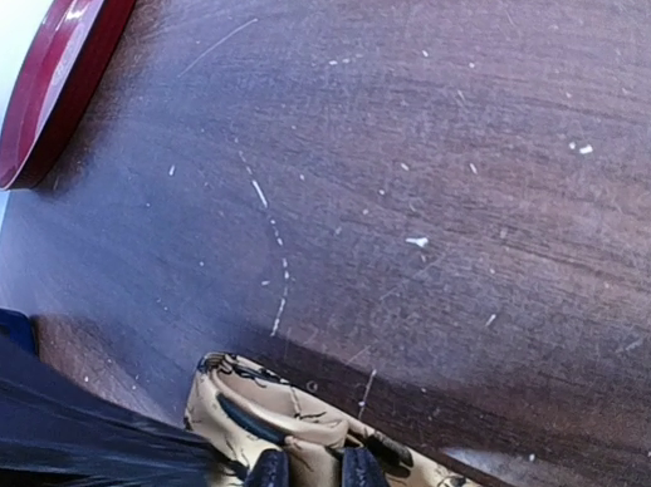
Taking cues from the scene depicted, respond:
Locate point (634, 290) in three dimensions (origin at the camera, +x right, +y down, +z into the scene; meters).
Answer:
(0.066, 0.010, 0.075)

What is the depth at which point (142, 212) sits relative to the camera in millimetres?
191

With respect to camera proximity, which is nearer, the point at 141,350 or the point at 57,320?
the point at 141,350

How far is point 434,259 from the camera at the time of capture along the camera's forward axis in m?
0.10

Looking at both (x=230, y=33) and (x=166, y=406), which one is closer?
(x=166, y=406)

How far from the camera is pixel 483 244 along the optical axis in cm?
9.7

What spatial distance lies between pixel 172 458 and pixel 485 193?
10.1 cm

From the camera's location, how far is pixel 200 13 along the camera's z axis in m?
0.20

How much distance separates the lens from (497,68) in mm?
102

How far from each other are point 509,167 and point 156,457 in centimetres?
11.1

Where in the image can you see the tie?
(264, 411)

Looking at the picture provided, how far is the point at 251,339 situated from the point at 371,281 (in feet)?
0.15

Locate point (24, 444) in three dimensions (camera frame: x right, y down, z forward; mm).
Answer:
(-67, 46, 72)

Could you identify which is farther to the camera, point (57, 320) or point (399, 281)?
point (57, 320)

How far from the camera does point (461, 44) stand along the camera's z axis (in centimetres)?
10.8

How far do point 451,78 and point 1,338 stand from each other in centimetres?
14.8

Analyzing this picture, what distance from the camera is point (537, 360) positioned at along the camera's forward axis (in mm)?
85

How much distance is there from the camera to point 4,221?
394 mm
